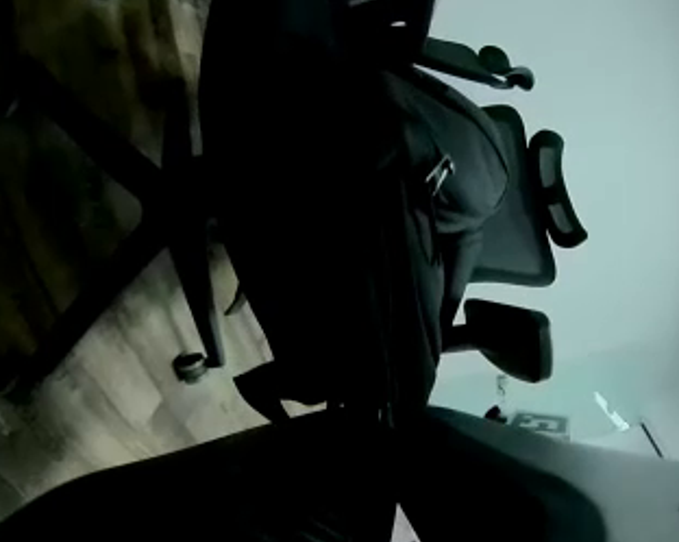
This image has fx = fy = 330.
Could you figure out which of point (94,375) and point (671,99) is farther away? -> point (671,99)
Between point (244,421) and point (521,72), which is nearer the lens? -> point (244,421)
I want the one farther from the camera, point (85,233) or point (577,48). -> point (577,48)
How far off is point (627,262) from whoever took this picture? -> 72.5 inches
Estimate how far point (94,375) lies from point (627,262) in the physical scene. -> 111.2 inches
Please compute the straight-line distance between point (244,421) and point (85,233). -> 26.3 inches
